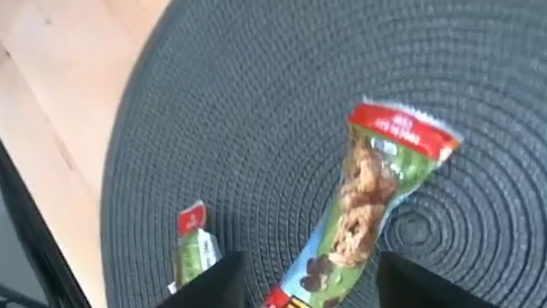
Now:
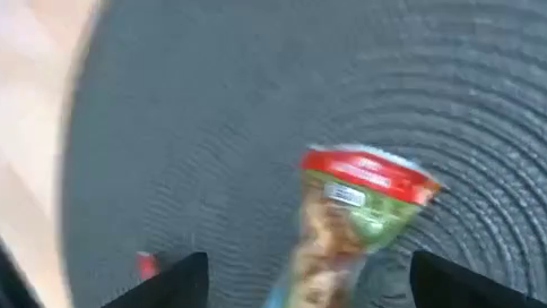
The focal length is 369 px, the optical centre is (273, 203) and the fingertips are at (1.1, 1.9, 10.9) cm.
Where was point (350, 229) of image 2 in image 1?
[387, 171]
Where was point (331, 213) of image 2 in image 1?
[370, 156]
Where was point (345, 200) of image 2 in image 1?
[382, 149]
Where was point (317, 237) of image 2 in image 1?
[359, 174]
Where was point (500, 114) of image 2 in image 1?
[507, 94]
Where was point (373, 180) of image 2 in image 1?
[405, 137]
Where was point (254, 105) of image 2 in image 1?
[295, 73]
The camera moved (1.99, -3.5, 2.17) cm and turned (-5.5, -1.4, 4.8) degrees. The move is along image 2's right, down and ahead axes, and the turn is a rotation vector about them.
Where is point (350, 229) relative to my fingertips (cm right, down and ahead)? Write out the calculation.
Same point in image 1: (387, 171)
Lens distortion: small
Corrected for the turn = (387, 171) rotated by (5.5, 1.4, -4.8) degrees = (394, 124)
Disparity in y = 124 - 229 = -105 px
Pixels from centre = 124 - 203 = -79 px
Depth = (focal length · move down - pixels from centre · move ahead) / disparity = (369 · (-3.5) - (-79) · 2.17) / (-105) = (-1291.5 - (-171.43)) / (-105) = -1120.07 / (-105) = 10.7 cm
Right of the camera = (x - centre x) · depth / focal length = (350 - 273) · 10.7 / 369 = 2.2 cm
Down from the camera = (y - centre y) · depth / focal length = (229 - 203) · 10.7 / 369 = 0.8 cm
Offset = (right, down, depth) - fingertips = (2.2, 0.8, 10.7) - (1.1, 1.9, 10.9) = (1.1, -1.1, -0.2) cm
Between the fingers? maybe
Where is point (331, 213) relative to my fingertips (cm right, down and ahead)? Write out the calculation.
Same point in image 1: (370, 156)
Lens distortion: small
Corrected for the turn = (370, 156) rotated by (5.5, 1.4, -4.8) degrees = (376, 110)
Disparity in y = 110 - 213 = -103 px
Pixels from centre = 110 - 203 = -93 px
Depth = (focal length · move down - pixels from centre · move ahead) / disparity = (369 · (-3.5) - (-93) · 2.17) / (-103) = (-1291.5 - (-201.81)) / (-103) = -1089.69 / (-103) = 10.6 cm
Right of the camera = (x - centre x) · depth / focal length = (331 - 273) · 10.6 / 369 = 1.7 cm
Down from the camera = (y - centre y) · depth / focal length = (213 - 203) · 10.6 / 369 = 0.3 cm
Offset = (right, down, depth) - fingertips = (1.7, 0.3, 10.6) - (1.1, 1.9, 10.9) = (0.6, -1.6, -0.3) cm
Between the fingers? maybe
